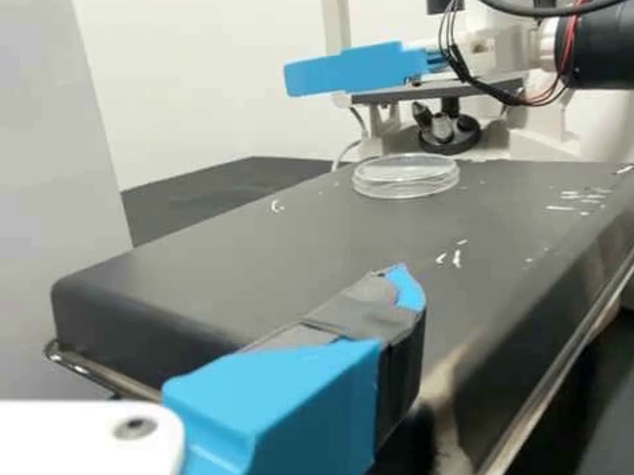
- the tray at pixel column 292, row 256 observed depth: 14 inches
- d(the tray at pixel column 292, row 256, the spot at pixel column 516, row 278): 5 inches
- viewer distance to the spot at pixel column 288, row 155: 45 inches
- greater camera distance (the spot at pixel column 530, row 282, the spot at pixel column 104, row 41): The spot at pixel column 104, row 41
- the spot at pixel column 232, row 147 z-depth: 47 inches
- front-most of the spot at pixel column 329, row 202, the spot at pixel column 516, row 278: The spot at pixel column 516, row 278
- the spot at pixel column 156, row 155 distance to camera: 43 inches
